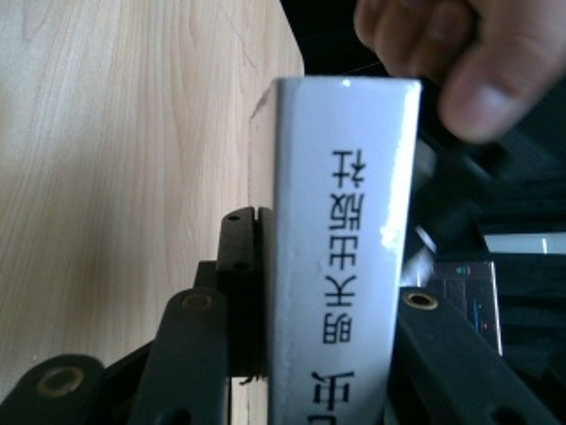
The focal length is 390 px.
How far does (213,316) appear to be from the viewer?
0.224ft

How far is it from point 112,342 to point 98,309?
0.075 feet

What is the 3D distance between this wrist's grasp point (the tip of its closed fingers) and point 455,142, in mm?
68

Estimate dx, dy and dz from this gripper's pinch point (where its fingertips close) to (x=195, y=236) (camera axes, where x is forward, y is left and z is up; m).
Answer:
(0.183, 0.068, -0.012)

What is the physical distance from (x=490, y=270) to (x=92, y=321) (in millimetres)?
1849

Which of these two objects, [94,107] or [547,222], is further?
[547,222]

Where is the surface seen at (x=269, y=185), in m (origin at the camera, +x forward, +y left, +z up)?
(0.059, 0.002, 0.004)

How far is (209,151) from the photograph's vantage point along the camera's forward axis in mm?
322

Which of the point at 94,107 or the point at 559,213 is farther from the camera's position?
the point at 559,213

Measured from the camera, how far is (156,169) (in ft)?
0.814

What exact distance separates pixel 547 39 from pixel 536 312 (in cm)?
225.2

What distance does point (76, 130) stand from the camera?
18.5 centimetres

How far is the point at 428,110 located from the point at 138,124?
170mm

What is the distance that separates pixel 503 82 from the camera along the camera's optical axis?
110mm

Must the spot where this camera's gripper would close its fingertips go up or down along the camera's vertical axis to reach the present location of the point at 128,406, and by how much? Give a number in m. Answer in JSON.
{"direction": "down", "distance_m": 0.025}

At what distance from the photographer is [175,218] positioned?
0.886 feet

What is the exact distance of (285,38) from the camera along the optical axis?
55.1cm

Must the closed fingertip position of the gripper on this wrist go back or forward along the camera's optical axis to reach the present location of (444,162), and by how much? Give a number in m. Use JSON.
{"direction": "forward", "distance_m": 0.026}

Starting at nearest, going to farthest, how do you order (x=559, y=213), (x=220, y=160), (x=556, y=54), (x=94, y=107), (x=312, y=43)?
(x=556, y=54), (x=94, y=107), (x=220, y=160), (x=312, y=43), (x=559, y=213)

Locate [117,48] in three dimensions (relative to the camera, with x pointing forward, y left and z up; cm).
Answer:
(21.5, 9.6, 9.5)

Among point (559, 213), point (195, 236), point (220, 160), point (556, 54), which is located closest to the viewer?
point (556, 54)

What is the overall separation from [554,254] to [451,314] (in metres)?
2.284

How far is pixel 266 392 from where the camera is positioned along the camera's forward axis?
64 millimetres

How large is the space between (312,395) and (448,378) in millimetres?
21

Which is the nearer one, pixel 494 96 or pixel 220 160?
pixel 494 96

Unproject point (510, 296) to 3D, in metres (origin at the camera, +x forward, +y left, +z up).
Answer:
(1.981, -1.116, -0.415)

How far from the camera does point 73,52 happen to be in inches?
7.22
